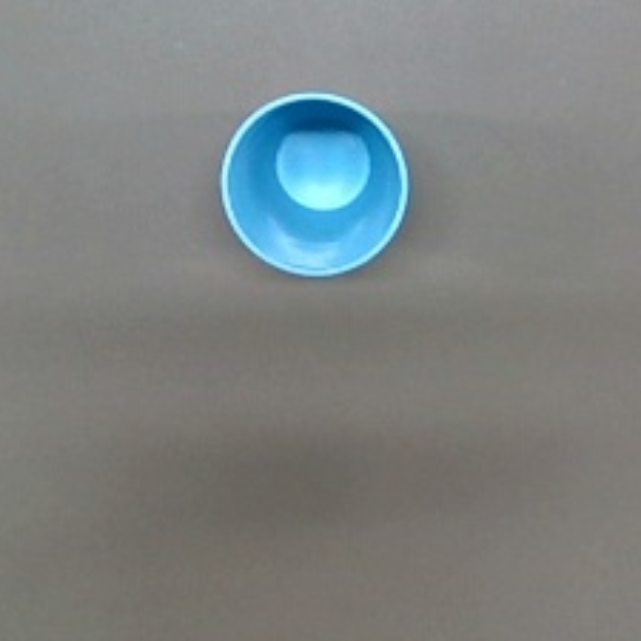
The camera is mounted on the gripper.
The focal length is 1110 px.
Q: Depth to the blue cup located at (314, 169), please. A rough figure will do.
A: 22 inches
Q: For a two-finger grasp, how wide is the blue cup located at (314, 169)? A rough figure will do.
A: 3 inches
